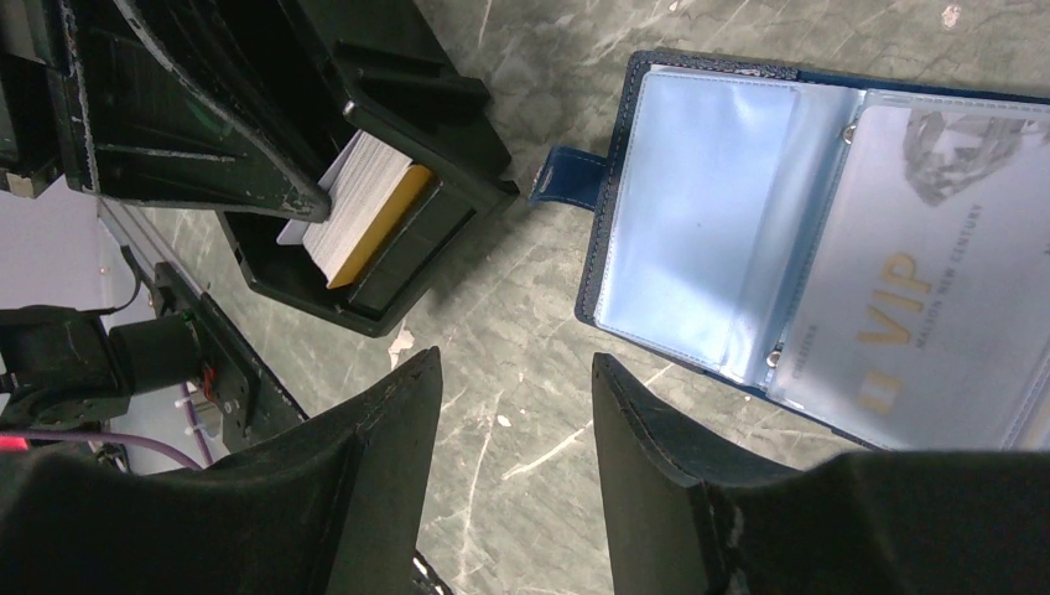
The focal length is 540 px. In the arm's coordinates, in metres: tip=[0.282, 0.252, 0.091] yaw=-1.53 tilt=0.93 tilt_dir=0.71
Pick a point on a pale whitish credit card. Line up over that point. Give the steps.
Pale whitish credit card: at (913, 360)
Where the gripper would land: (635, 319)
Offset right in the picture ≈ 0.086 m
Offset up in the picture ≈ 0.002 m
Picture right, in the arm's axes = (cos(yaw), sin(yaw)) = (cos(-1.53), sin(-1.53)) = (0.041, -0.999)
Picture up, in the arm's axes = (-sin(yaw), cos(yaw)) = (0.999, 0.041)
Move = offset right × picture right + offset up × picture up = 0.086 × (0.041, -0.999) + 0.002 × (0.999, 0.041) = (0.006, -0.086) m
New position = tip + move = (0.282, 0.252) + (0.006, -0.086) = (0.288, 0.166) m
Distance to move = √(0.006² + (-0.086)²) = 0.086 m
Lined up already (within 0.02 m)? 0.086 ≥ 0.02, so no
